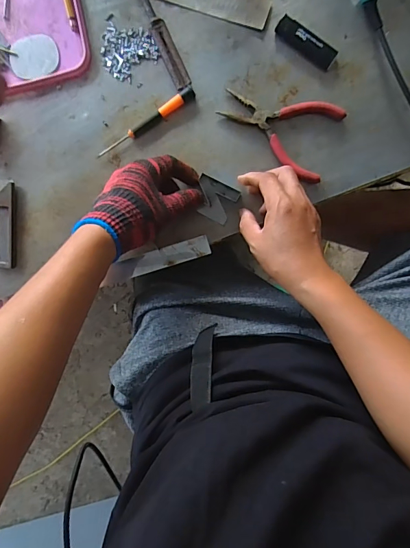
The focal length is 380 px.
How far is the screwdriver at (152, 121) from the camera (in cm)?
47.6
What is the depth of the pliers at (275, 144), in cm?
46.8
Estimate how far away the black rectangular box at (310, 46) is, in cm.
46.1
